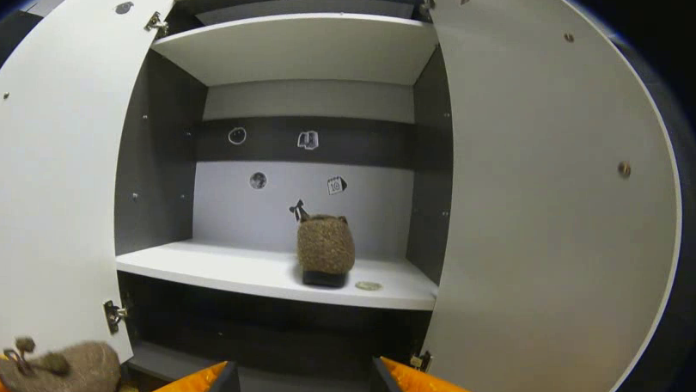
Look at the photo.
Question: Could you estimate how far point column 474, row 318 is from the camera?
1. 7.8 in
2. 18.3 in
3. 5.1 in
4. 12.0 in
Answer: 1.

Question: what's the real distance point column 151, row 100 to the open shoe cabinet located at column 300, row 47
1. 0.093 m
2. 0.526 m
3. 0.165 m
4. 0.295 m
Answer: 4.

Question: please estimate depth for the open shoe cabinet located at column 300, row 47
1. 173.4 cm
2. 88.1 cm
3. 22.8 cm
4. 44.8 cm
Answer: 4.

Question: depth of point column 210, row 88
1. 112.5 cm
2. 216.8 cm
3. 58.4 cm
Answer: 3.

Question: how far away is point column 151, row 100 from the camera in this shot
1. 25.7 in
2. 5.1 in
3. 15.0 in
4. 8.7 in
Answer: 3.

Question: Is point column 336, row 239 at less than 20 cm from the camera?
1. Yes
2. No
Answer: 2.

